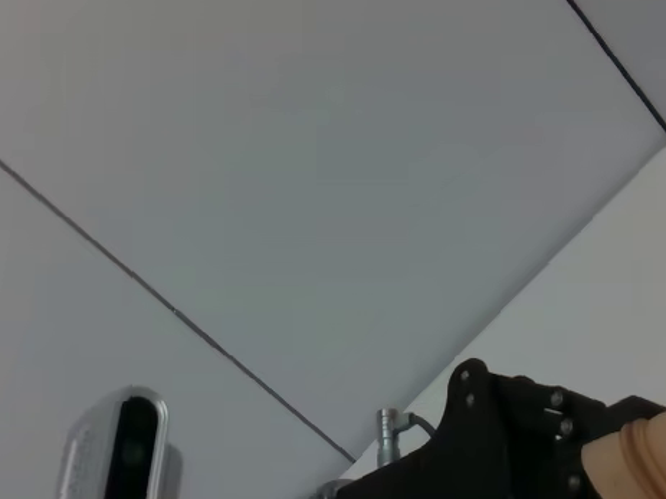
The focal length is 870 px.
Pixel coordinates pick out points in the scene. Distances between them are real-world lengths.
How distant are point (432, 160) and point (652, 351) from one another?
9.23 inches

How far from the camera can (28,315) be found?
0.66 metres

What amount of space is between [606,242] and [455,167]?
0.457ft

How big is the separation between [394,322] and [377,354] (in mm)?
32

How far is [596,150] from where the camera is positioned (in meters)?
0.76

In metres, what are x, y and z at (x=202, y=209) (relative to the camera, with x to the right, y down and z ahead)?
(-0.102, -0.031, 0.680)

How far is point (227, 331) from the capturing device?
2.325 ft

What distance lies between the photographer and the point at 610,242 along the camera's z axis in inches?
28.45

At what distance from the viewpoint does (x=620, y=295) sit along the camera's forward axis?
0.67 m

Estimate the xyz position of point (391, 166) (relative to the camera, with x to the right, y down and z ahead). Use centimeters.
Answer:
(4.8, -6.8, 71.6)

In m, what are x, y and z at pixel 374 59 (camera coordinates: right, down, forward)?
(0.033, -0.149, 0.692)

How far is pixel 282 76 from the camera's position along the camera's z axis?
67.5cm

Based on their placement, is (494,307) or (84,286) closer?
(84,286)

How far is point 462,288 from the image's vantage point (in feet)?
2.49

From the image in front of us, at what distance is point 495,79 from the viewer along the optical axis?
72.1 centimetres

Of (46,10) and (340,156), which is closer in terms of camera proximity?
(46,10)

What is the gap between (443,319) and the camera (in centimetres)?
76.0

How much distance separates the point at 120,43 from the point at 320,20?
5.91 inches

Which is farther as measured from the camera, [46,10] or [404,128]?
[404,128]

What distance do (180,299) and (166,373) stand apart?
63mm

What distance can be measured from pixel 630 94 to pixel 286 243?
1.047 feet
